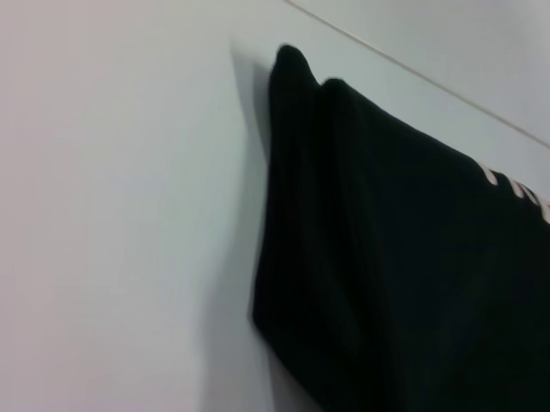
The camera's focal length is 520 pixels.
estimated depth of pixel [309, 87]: 309 mm.
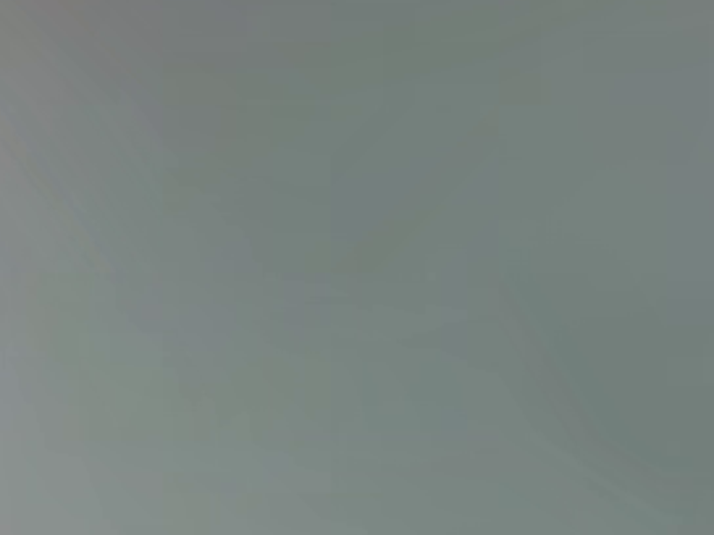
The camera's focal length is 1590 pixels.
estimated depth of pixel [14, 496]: 365 mm.
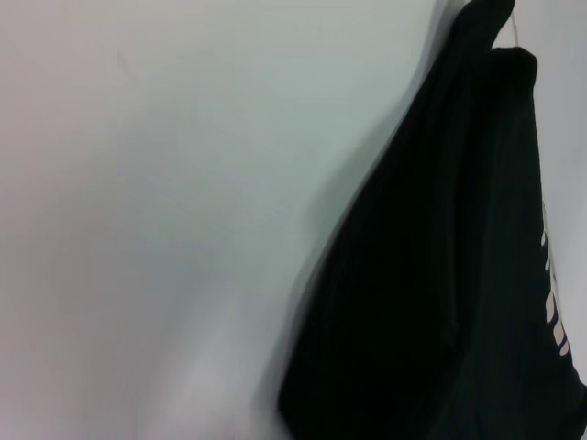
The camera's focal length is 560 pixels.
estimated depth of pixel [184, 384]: 146 mm.
